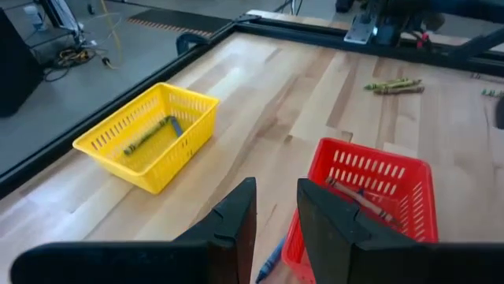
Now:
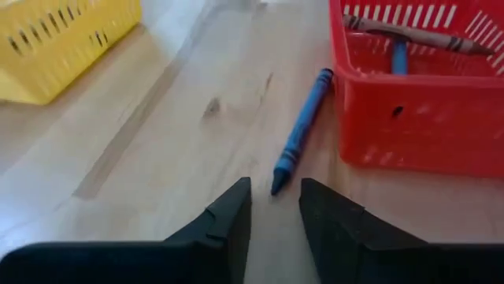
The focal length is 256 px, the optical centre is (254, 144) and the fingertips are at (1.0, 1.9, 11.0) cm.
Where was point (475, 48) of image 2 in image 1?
[393, 220]
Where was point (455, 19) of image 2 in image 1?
[396, 192]
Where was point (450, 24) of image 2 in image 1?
[393, 194]
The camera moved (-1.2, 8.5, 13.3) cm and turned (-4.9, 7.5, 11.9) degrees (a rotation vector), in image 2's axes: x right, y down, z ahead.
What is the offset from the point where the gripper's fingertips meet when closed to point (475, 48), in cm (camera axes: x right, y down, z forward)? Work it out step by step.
Match in image 1: (393, 220)
Lens distortion: small
With the camera's turn undone = (393, 220) rotated by (4.9, -7.5, -11.9) degrees = (360, 169)
Parallax in y = 169 - 48 = 121 px
Pixels from centre = 169 - 144 = 25 px
Depth = (focal length * move down - pixels from centre * move ahead) / parallax = (256 * 8.5 - 25 * 13.3) / 121 = (2176 - 332.5) / 121 = 1843.5 / 121 = 15.2 cm
Right of the camera ≈ 13.3 cm
Down from the camera ≈ -5.8 cm
From the fingertips = (right, down, depth) - fingertips = (13.3, -5.8, 15.2) - (1.0, 1.9, 11.0) = (12.3, -7.7, 4.2) cm
Between the fingers? no
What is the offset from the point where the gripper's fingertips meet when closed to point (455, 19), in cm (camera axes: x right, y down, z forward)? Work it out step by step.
Match in image 1: (396, 192)
Lens distortion: small
With the camera's turn undone = (396, 192) rotated by (4.9, -7.5, -11.9) degrees = (358, 143)
Parallax in y = 143 - 19 = 124 px
Pixels from centre = 143 - 144 = -1 px
Depth = (focal length * move down - pixels from centre * move ahead) / parallax = (256 * 8.5 - (-1) * 13.3) / 124 = (2176 - (-13.3)) / 124 = 2189.3 / 124 = 17.7 cm
Right of the camera ≈ 14.1 cm
Down from the camera ≈ -8.8 cm
From the fingertips = (right, down, depth) - fingertips = (14.1, -8.8, 17.7) - (1.0, 1.9, 11.0) = (13.1, -10.7, 6.7) cm
Between the fingers? no
